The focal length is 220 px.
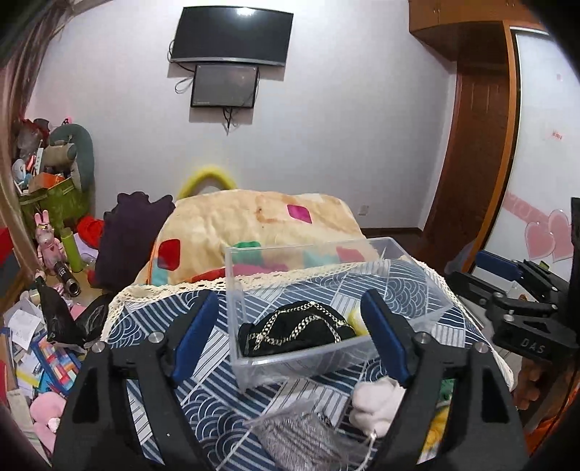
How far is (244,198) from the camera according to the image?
0.762 meters

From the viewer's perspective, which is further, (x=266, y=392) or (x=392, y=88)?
(x=392, y=88)

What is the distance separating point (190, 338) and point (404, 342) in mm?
85

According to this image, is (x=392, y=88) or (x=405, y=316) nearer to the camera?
(x=405, y=316)

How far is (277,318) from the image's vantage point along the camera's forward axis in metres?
0.221

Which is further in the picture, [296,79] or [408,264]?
[296,79]

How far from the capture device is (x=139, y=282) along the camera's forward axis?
0.482m

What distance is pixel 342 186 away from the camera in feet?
5.593

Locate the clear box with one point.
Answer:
[232,290]

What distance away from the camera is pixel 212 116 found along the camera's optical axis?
3.928 feet

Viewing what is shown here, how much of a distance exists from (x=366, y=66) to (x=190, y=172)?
149.8 centimetres

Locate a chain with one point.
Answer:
[300, 325]

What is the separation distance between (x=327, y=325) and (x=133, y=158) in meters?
1.545

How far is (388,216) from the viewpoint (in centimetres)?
201.0

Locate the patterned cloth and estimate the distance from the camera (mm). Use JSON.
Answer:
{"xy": [157, 315], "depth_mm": 250}

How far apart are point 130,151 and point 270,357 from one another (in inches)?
60.99

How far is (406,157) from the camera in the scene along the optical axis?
1.743 meters

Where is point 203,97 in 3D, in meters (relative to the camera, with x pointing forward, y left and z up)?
(1.057, 0.511, 0.803)

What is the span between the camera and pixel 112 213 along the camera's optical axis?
0.623 m

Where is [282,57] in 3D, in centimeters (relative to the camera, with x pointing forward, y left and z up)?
(105.8, 4.8, 109.5)

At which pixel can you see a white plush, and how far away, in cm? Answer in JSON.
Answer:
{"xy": [377, 399], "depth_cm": 13.1}
